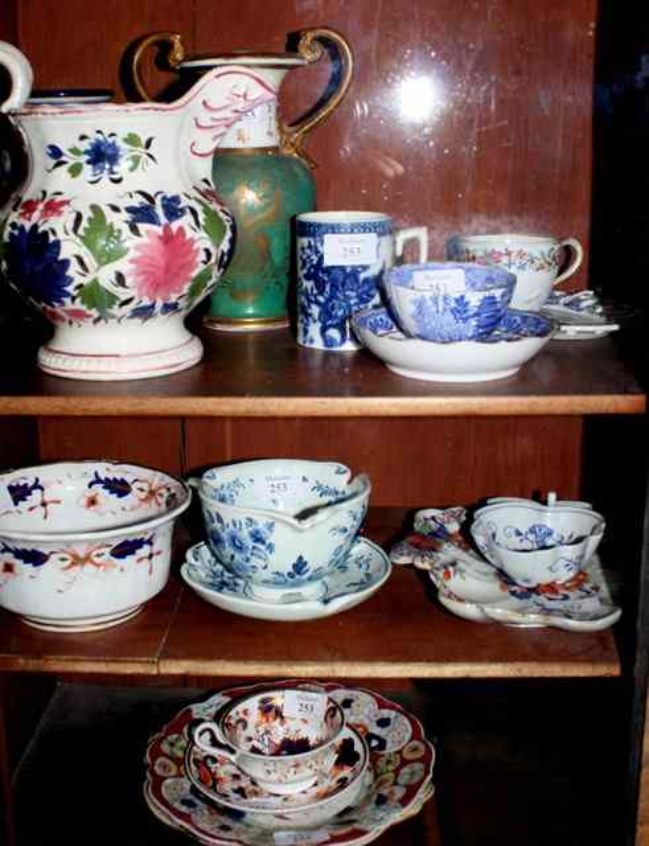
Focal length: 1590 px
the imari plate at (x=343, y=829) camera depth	121.0 cm
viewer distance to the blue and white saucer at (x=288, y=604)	115.8 cm
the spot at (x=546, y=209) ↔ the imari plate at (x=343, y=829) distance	51.4 cm
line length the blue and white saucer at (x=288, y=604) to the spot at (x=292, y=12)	46.9 cm
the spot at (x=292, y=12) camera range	125.9 cm
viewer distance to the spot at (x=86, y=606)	114.3 cm
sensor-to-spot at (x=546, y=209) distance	128.3 cm
